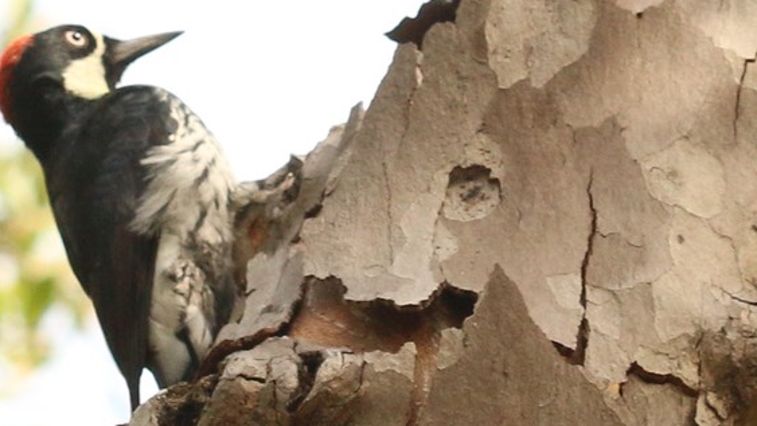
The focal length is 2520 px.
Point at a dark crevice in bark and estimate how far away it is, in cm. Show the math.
Position in the image: (584, 282)
Endpoints: (580, 366), (592, 175)
Apparent span = √((592 − 580)² + (366 − 175)²) = 191 px
Real span ≈ 7.3 cm
Distance = focal length × real span ÷ apparent span = 2520 × 7.3 ÷ 191 = 96.3 cm
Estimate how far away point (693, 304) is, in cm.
96.8
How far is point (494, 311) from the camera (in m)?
0.962
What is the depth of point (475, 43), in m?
1.028
